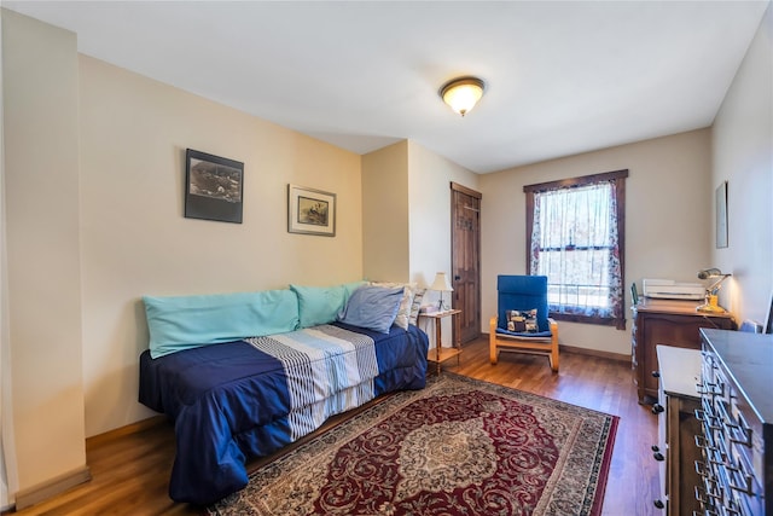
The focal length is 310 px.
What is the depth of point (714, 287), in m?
2.352
